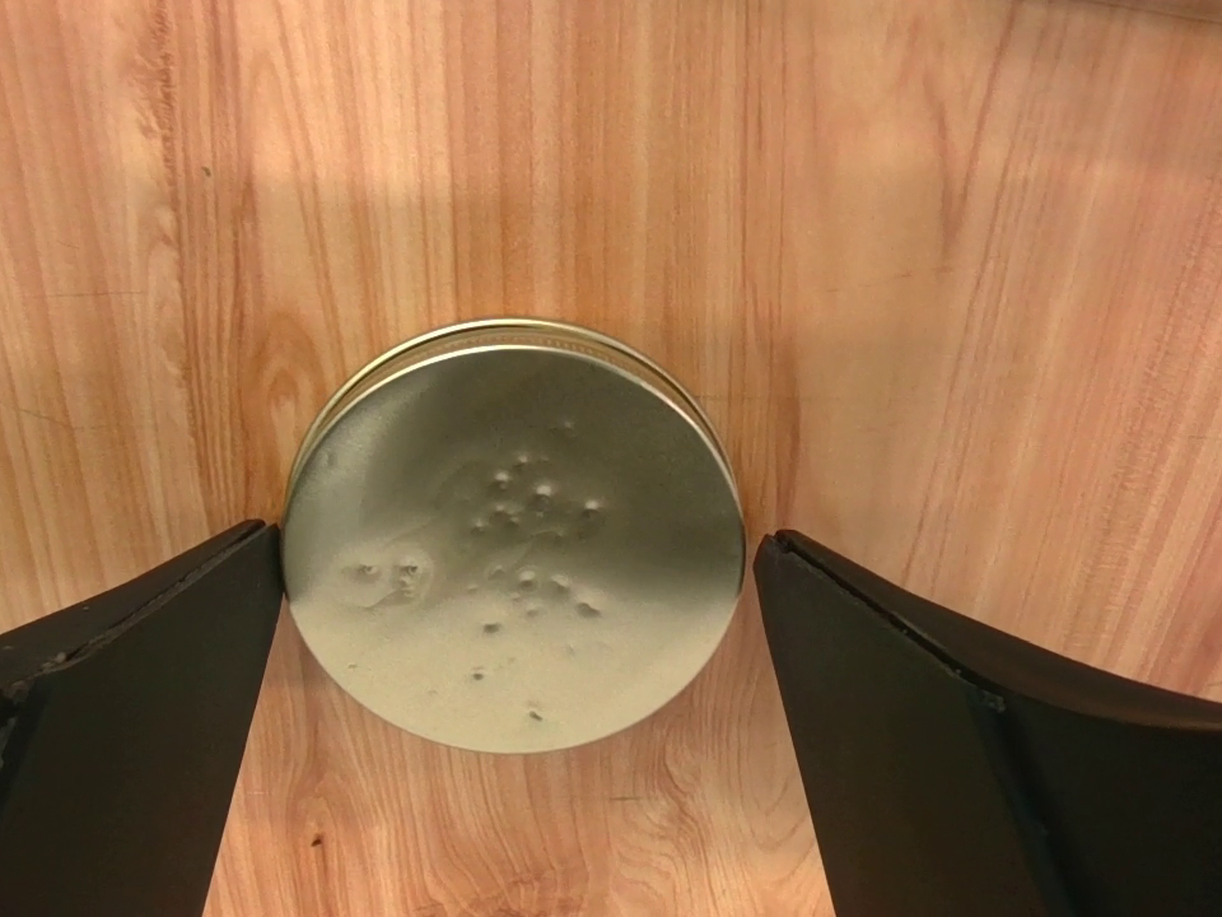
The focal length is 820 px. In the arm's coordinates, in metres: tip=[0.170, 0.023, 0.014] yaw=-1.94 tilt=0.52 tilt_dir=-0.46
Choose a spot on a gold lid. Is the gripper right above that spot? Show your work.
Gold lid: at (514, 530)
Spot straight below the gripper: (515, 550)
Error right in the image ≈ 0.000 m
Error up in the image ≈ 0.008 m
Image right, in the arm's axes = (cos(yaw), sin(yaw)) = (cos(-1.94), sin(-1.94)) = (-0.361, -0.933)
Image up, in the arm's axes = (-sin(yaw), cos(yaw)) = (0.933, -0.361)
Move = error right × image right + error up × image up = 0.000 × (-0.361, -0.933) + 0.008 × (0.933, -0.361) = (0.007, -0.003) m
New position = tip + move = (0.170, 0.023) + (0.007, -0.003) = (0.177, 0.020) m
Distance to move = √(0.007² + (-0.003)²) = 0.008 m
Lined up (within 0.02 m)? 0.008 < 0.02, so yes
